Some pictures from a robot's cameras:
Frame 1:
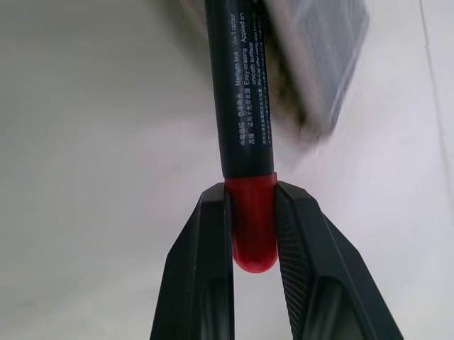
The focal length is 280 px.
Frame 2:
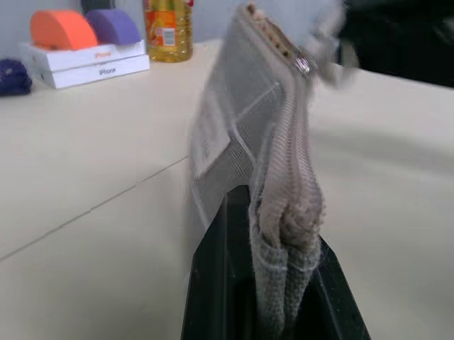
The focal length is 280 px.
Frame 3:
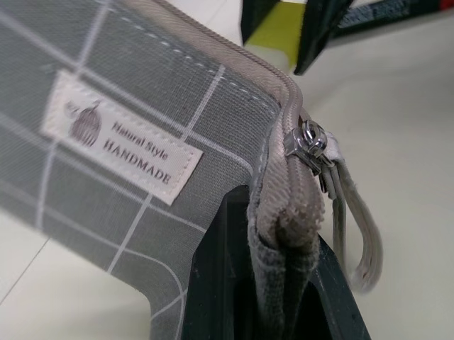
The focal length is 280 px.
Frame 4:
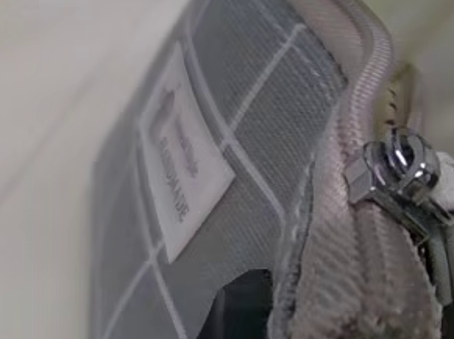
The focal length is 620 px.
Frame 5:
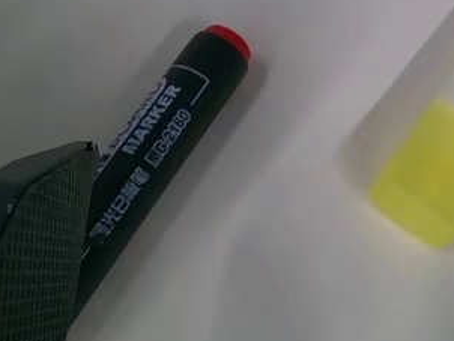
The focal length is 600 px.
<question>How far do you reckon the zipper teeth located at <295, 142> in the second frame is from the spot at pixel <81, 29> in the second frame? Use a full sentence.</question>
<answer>Between the zipper teeth located at <295, 142> in the second frame and the spot at pixel <81, 29> in the second frame, the distance is 20.1 inches.</answer>
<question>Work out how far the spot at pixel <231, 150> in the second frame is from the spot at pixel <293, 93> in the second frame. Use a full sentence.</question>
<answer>In the real scene, the spot at pixel <231, 150> in the second frame and the spot at pixel <293, 93> in the second frame are separated by 1.5 inches, point to point.</answer>
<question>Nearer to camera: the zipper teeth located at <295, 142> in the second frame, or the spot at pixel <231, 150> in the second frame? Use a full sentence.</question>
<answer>Of the zipper teeth located at <295, 142> in the second frame and the spot at pixel <231, 150> in the second frame, the one in front from the camera's view is the zipper teeth located at <295, 142> in the second frame.</answer>
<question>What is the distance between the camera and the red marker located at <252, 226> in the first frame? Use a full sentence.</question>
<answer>By my estimate, the red marker located at <252, 226> in the first frame is 3.5 inches from the camera.</answer>
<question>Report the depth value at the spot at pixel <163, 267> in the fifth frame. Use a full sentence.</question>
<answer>The distance between the lens and the spot at pixel <163, 267> in the fifth frame is 6.1 inches.</answer>
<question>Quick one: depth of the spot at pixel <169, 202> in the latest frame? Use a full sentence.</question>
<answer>By my estimate, the spot at pixel <169, 202> in the latest frame is 6.4 inches from the camera.</answer>
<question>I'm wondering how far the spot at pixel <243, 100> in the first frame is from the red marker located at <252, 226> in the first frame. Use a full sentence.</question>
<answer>A string stretched from the red marker located at <252, 226> in the first frame to the spot at pixel <243, 100> in the first frame would measure 1.5 inches.</answer>
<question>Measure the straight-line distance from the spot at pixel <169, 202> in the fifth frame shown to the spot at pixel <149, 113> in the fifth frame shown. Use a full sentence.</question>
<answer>Taking depth into account, the spot at pixel <169, 202> in the fifth frame shown and the spot at pixel <149, 113> in the fifth frame shown are 1.0 inches apart.</answer>
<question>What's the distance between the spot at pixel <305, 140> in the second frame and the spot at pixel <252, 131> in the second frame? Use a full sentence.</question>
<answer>The spot at pixel <252, 131> in the second frame lies at a distance from the spot at pixel <305, 140> in the second frame of about 1.5 inches.</answer>
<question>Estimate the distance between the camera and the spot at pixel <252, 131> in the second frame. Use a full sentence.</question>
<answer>The spot at pixel <252, 131> in the second frame is at a depth of 4.3 inches.</answer>
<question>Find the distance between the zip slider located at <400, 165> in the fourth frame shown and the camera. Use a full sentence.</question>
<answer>The zip slider located at <400, 165> in the fourth frame shown has a depth from the camera of 2.7 inches.</answer>
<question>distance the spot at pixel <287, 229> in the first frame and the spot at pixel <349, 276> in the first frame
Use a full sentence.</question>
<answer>Measured point to point, the spot at pixel <287, 229> in the first frame and the spot at pixel <349, 276> in the first frame are 0.8 inches apart.</answer>
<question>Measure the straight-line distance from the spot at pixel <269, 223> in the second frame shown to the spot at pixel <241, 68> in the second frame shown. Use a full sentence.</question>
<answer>The distance from the spot at pixel <269, 223> in the second frame shown to the spot at pixel <241, 68> in the second frame shown is 3.7 inches.</answer>
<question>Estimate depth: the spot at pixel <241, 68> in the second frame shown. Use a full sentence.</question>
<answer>The range from the camera to the spot at pixel <241, 68> in the second frame shown is 5.2 inches.</answer>
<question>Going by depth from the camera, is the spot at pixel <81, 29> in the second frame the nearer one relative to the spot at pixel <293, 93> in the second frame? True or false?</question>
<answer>false</answer>
